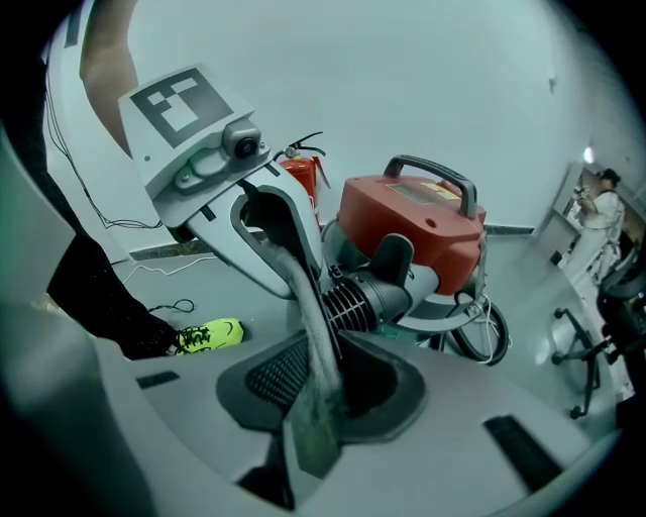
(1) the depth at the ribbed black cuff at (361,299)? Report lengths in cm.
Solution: Close to 12.3 centimetres.
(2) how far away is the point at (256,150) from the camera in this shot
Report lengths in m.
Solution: About 0.095 metres.
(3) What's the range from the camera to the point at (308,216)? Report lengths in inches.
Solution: Somewhere near 5.3 inches.
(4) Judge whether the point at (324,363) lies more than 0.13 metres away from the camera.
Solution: No
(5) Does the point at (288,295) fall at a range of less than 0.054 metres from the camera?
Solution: No
